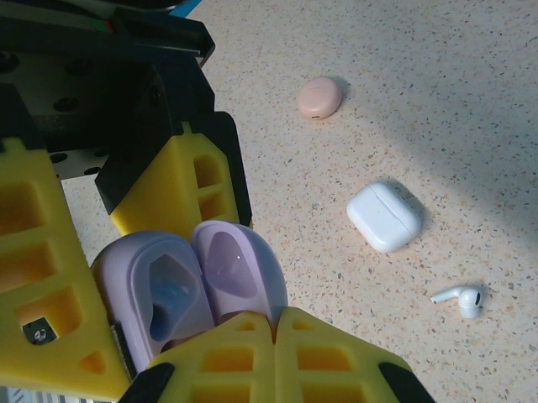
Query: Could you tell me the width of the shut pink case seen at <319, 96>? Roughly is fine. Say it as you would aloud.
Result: forty-eight millimetres
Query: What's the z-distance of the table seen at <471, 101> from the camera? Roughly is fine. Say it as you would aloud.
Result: two hundred ninety-two millimetres
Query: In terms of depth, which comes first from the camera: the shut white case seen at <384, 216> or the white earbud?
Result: the white earbud
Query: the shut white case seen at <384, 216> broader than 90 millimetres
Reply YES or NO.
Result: NO
